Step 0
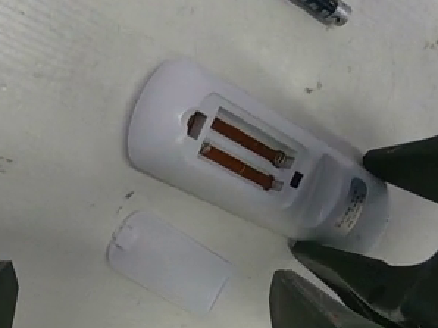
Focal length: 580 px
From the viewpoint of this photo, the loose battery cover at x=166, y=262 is 249 millimeters away.
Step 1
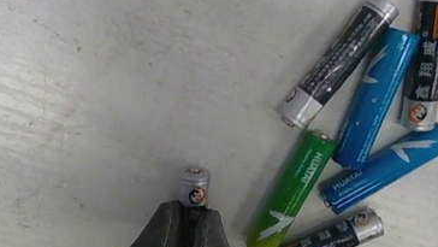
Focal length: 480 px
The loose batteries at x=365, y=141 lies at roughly 142 millimeters from the camera.
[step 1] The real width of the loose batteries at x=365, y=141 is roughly 11 millimeters.
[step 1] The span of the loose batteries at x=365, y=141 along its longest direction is 43 millimeters.
